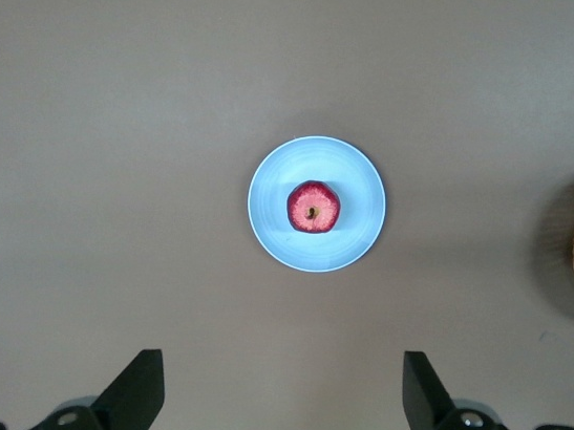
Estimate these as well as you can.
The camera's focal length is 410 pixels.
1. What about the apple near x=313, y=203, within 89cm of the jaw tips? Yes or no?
Yes
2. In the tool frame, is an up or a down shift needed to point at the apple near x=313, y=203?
Up
